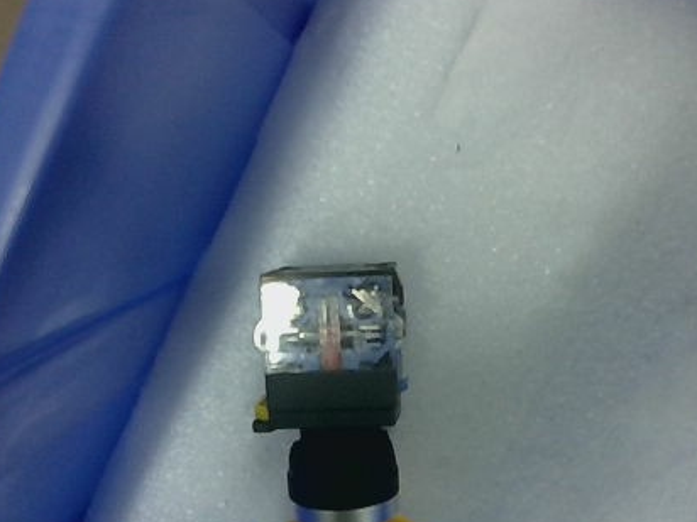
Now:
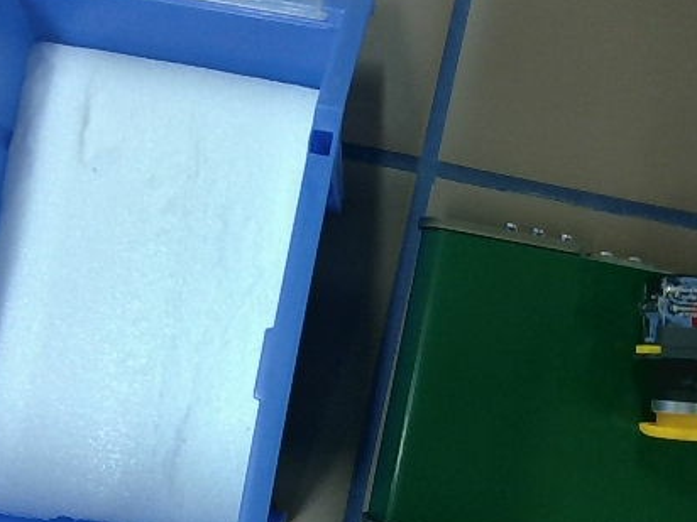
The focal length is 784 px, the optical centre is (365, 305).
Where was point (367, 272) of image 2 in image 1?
out of view
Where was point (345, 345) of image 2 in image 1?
out of view
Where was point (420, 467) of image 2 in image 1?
out of view
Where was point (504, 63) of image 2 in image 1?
out of view
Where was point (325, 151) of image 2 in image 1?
out of view
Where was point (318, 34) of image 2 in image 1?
out of view
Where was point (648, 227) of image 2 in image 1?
out of view
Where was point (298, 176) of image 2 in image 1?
out of view
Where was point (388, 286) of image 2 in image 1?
out of view
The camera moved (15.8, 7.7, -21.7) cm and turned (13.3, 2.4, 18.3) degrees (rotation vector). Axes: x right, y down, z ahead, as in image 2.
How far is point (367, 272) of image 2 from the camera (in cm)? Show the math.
In image 1: out of view, so can't triangulate
Estimated depth ≈ 46.0 cm
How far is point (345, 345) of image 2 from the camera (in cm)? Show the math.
In image 1: out of view, so can't triangulate
Estimated depth ≈ 45.7 cm
